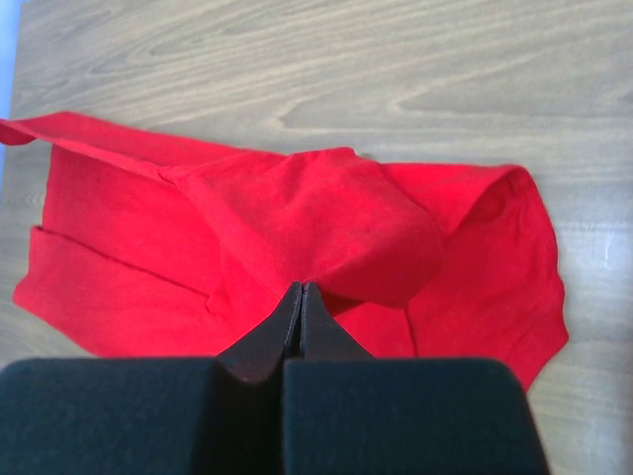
From where the picture was taken, the surface at (548, 362) is about 229 mm away.
Comparing the surface at (169, 30) and the surface at (386, 326), the smaller distance from the camera belongs to the surface at (386, 326).
When the surface at (326, 44) and the surface at (169, 348) are compared by distance to the camera, the closer is the surface at (326, 44).
The 3D distance between the surface at (258, 320) and the surface at (169, 348) comes to 119 mm.
From the viewpoint of this photo, the surface at (258, 320) is 333 mm away.
